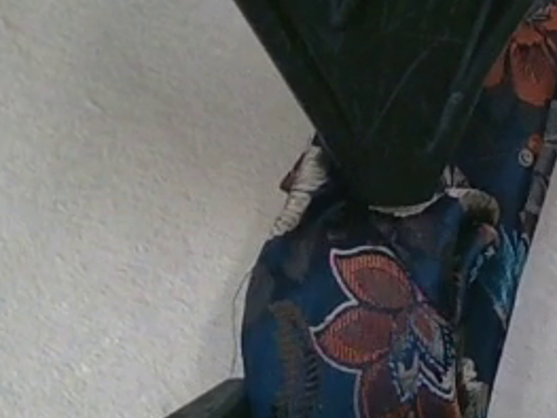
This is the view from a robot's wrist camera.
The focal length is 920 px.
- more distant of point [58, 249] / point [477, 251]: point [58, 249]
- true distance point [47, 185] to point [473, 164]: 83 millimetres
- shallower of point [517, 113] and point [181, 122]: point [517, 113]
- point [47, 185] depth from viewpoint: 186 millimetres
- point [354, 147] depth (from camera): 136 millimetres
- point [473, 164] depth from viewpoint: 147 millimetres
- true distance point [58, 249] to point [517, 113]: 87 millimetres
